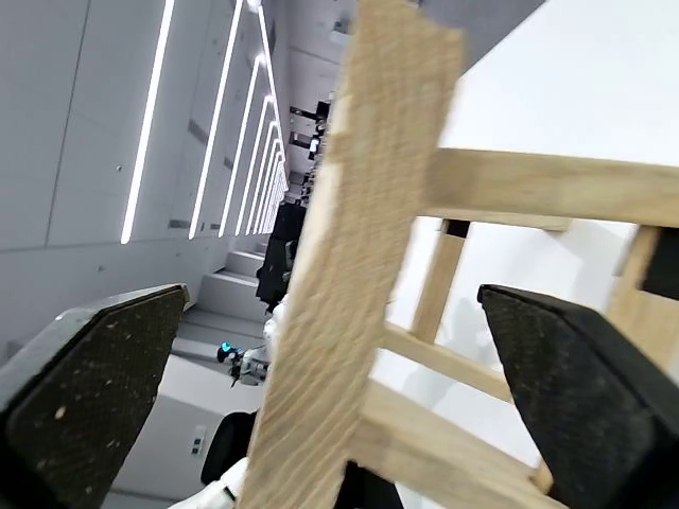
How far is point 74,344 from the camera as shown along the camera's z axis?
0.189 ft

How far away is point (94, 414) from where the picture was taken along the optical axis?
0.202ft

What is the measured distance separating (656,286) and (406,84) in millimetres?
112

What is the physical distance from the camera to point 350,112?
77 millimetres

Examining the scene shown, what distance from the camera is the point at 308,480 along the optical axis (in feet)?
0.312

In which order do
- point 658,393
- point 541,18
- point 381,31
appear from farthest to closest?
1. point 541,18
2. point 381,31
3. point 658,393

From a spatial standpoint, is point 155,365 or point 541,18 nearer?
point 155,365

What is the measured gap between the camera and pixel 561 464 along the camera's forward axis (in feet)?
0.208

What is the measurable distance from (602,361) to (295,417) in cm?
6.8

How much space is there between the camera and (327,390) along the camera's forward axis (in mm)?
86

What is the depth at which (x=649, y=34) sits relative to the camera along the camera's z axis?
0.260 metres

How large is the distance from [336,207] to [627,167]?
97mm

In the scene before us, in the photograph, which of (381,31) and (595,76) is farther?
(595,76)

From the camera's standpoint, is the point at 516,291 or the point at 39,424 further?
the point at 516,291

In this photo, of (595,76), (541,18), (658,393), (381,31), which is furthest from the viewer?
(541,18)

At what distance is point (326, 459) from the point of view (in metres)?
0.091

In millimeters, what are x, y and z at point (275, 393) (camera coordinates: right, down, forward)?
(-16, 31, 84)

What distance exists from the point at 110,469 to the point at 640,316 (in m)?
0.163

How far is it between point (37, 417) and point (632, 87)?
0.414m

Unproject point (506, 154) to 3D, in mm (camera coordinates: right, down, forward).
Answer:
(55, -39, 103)

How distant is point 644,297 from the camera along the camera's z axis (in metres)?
0.112

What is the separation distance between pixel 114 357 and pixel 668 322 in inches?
6.63

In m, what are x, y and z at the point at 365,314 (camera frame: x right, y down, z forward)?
(0.008, 0.010, 0.084)
